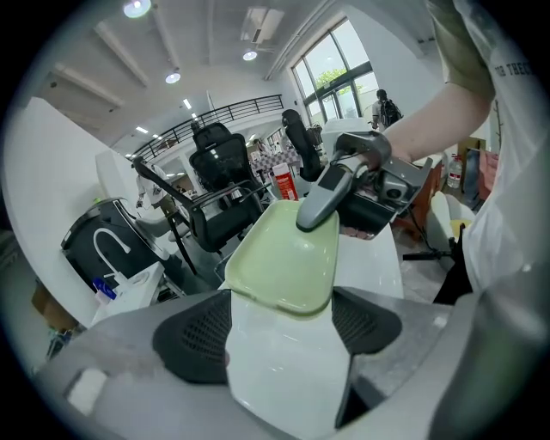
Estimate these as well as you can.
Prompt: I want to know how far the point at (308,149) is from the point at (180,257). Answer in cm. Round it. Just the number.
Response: 200

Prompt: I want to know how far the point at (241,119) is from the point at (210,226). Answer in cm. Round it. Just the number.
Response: 602

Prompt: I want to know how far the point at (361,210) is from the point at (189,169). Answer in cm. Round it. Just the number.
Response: 636

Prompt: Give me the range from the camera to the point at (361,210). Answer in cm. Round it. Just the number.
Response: 14

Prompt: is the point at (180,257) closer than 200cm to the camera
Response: yes

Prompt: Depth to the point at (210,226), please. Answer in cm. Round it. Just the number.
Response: 83

